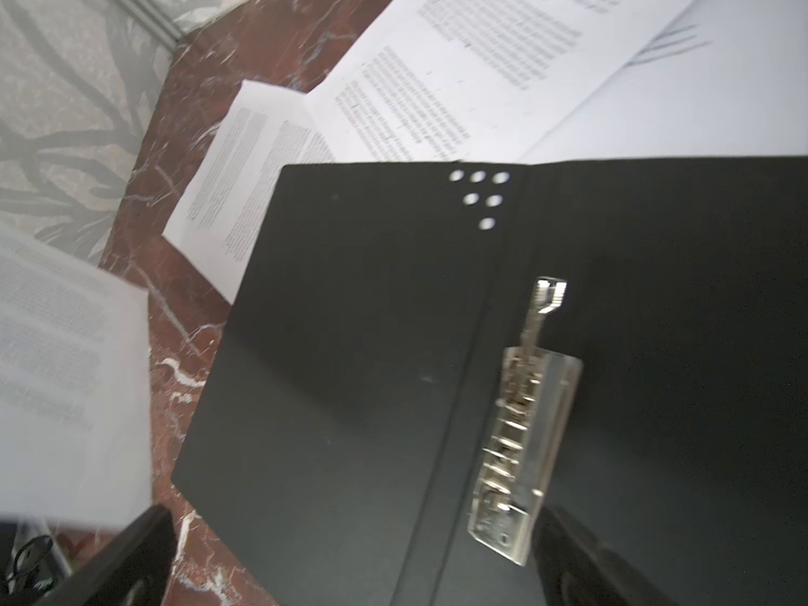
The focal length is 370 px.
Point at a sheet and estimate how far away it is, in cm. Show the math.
Position in the image: (267, 136)
Edges: (189, 260), (302, 100)
Size in pixels = sqrt((302 - 189)**2 + (260 - 100)**2) = 196 px
True size ~ 20.6 cm
Distance from the camera = focal length * true size / size in pixels = 370 * 20.6 / 196 = 38.9 cm
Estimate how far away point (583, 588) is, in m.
0.075
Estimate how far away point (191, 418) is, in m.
0.351
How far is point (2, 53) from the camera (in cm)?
52.0
